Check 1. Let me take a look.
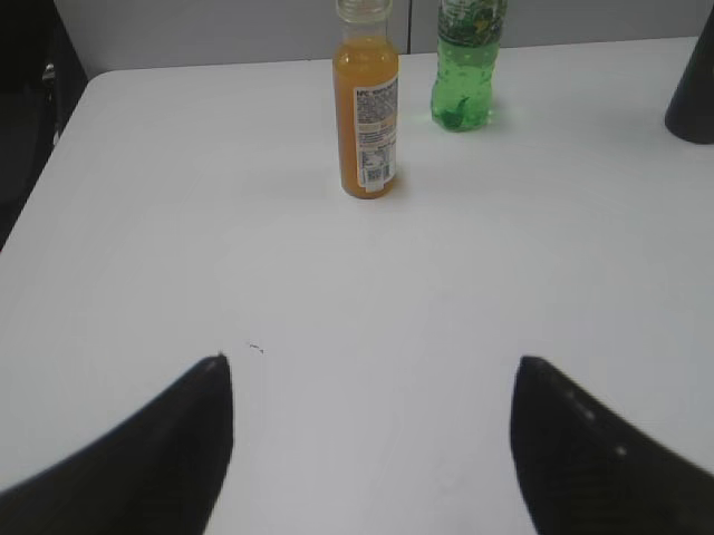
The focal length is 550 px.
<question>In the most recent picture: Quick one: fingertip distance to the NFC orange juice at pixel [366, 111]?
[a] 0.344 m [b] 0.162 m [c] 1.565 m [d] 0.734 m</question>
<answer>a</answer>
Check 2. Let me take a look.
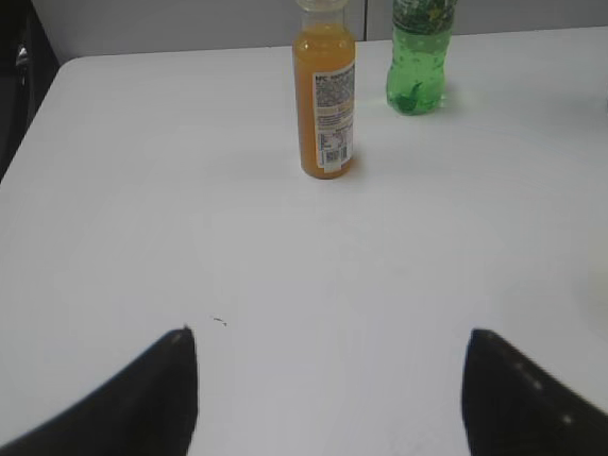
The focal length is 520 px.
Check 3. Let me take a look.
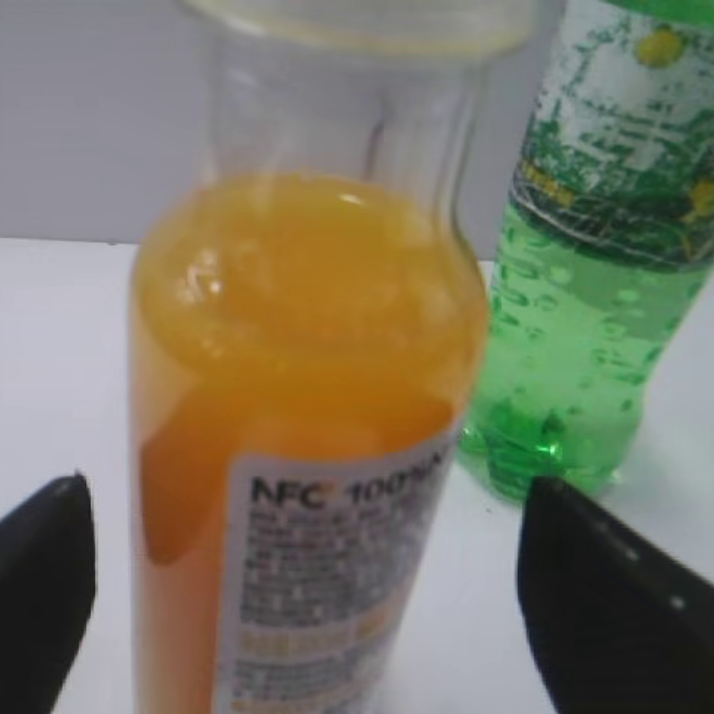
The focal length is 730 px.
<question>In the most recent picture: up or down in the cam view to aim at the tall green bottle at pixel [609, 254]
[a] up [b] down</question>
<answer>a</answer>
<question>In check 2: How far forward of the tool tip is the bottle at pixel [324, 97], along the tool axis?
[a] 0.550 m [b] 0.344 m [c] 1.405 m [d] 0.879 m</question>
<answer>b</answer>
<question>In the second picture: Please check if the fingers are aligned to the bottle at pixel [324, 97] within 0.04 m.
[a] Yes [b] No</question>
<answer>a</answer>
